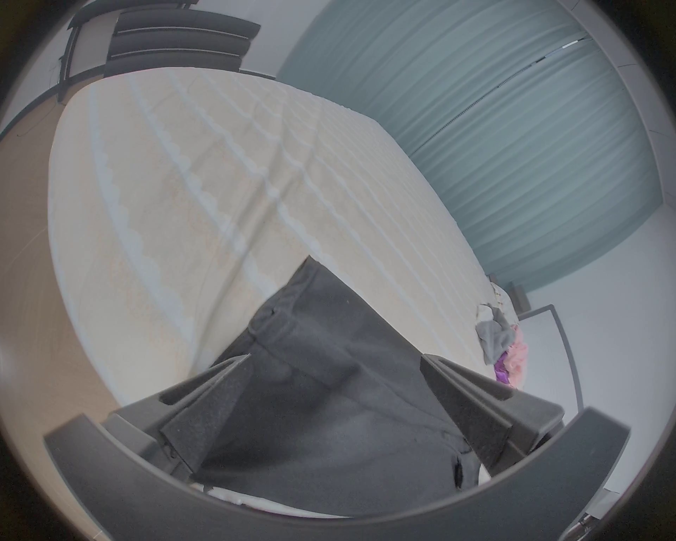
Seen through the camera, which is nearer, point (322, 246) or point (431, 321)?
point (322, 246)

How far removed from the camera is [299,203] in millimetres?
223

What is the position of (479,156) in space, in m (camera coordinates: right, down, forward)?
(1.090, -0.873, 1.038)

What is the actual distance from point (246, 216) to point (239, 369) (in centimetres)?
14.2

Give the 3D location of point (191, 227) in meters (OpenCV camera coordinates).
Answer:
(-0.126, -0.037, 0.129)

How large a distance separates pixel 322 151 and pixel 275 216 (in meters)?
0.22

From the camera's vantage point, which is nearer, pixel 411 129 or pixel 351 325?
pixel 351 325

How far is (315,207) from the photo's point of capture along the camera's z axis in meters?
0.24

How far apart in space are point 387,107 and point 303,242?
5.442 feet

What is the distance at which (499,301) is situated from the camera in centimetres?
107.1

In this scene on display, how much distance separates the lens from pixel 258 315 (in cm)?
13.9

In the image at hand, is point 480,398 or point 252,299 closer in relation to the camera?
point 480,398

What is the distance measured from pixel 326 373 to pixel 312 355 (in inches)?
0.85

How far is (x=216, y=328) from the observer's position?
0.12m

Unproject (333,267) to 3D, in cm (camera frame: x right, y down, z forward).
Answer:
(-0.5, -0.3, 21.4)

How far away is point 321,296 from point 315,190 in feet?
0.53

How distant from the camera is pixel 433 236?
53.5 centimetres

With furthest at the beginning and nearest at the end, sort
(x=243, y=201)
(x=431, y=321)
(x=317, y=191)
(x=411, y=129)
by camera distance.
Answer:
(x=411, y=129)
(x=431, y=321)
(x=317, y=191)
(x=243, y=201)

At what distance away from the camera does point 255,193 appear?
182 millimetres

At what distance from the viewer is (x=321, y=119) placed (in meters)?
0.41

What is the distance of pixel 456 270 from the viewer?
573 millimetres

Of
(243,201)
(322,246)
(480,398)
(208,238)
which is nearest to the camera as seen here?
(480,398)

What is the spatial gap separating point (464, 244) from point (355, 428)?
1106 mm
